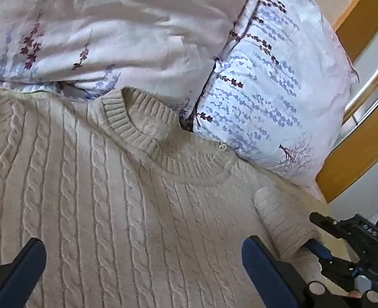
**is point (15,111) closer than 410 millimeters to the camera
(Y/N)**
Y

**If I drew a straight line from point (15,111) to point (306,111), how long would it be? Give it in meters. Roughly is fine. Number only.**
0.43

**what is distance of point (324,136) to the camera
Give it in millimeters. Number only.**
440

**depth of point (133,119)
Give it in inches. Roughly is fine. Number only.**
10

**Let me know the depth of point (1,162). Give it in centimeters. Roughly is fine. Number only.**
14

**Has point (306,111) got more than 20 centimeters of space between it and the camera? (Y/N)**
Y

